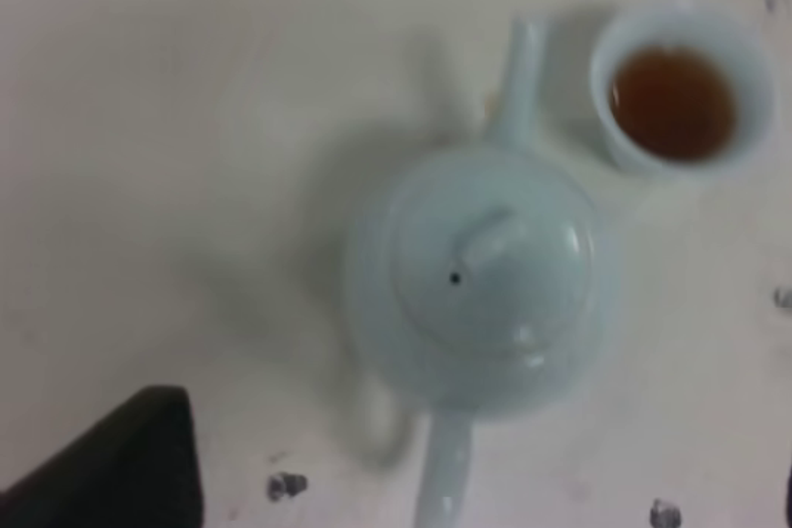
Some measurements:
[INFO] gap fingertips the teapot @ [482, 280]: 3.3 inches
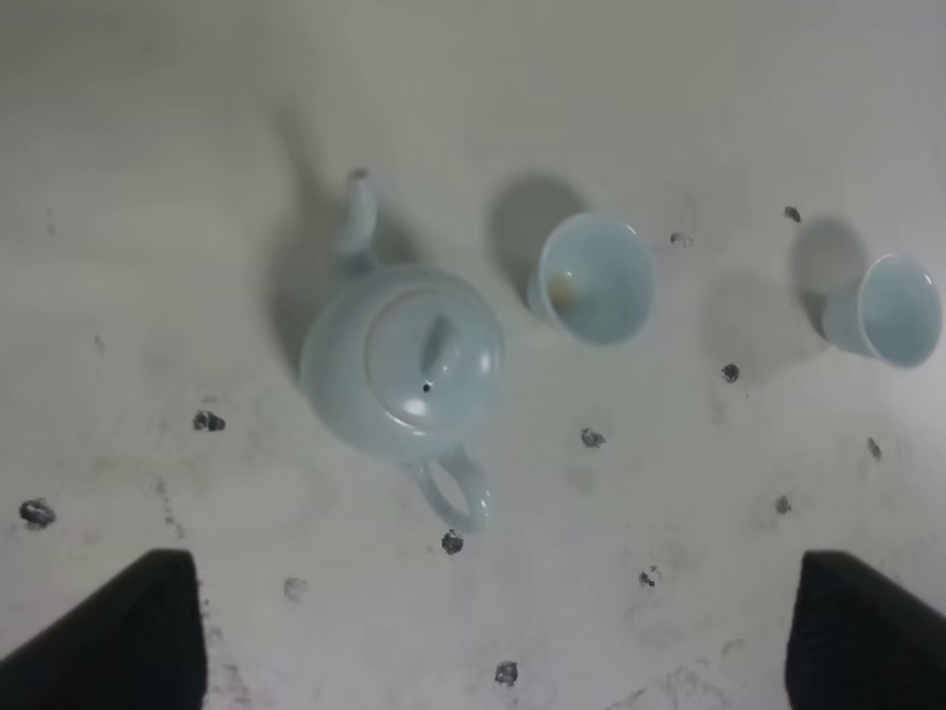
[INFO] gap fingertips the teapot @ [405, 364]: 6.8 inches
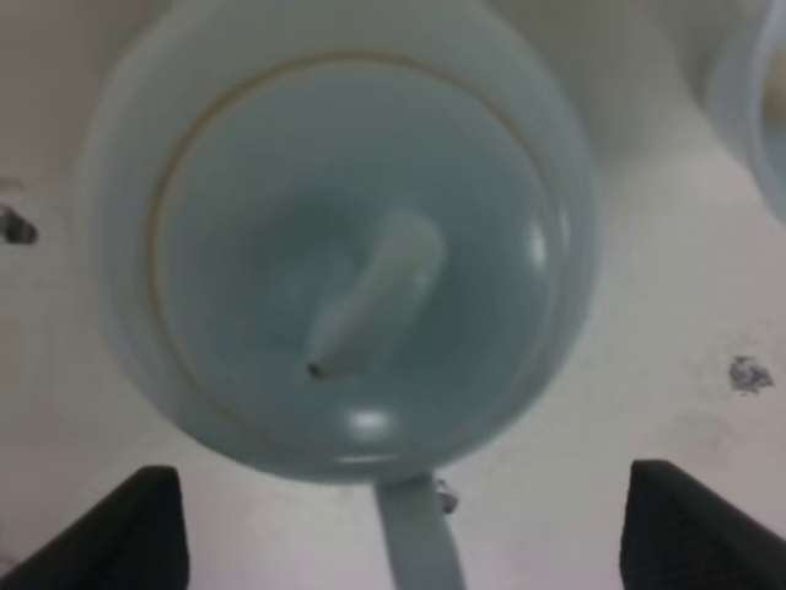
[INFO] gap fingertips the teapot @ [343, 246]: 2.3 inches
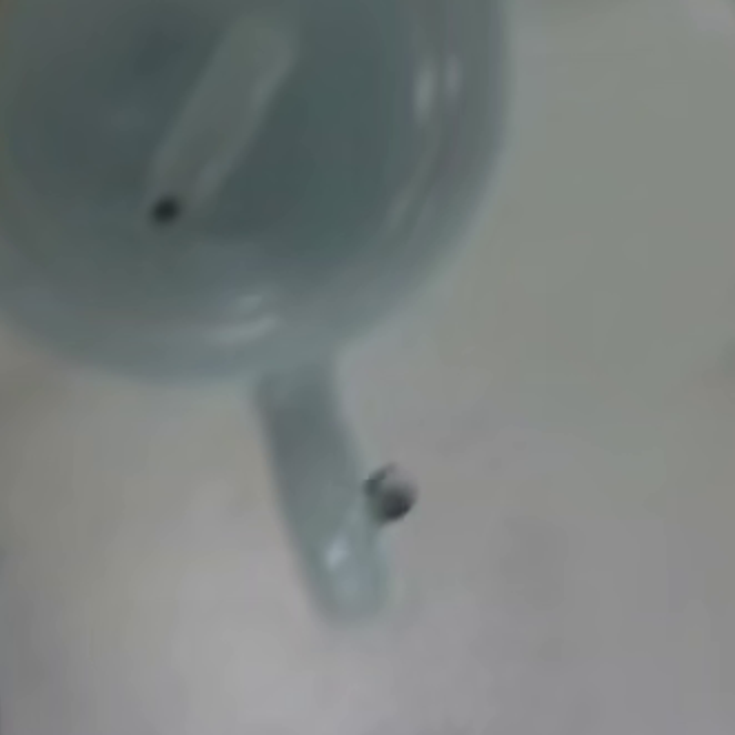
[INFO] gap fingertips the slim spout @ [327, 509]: 1.3 inches
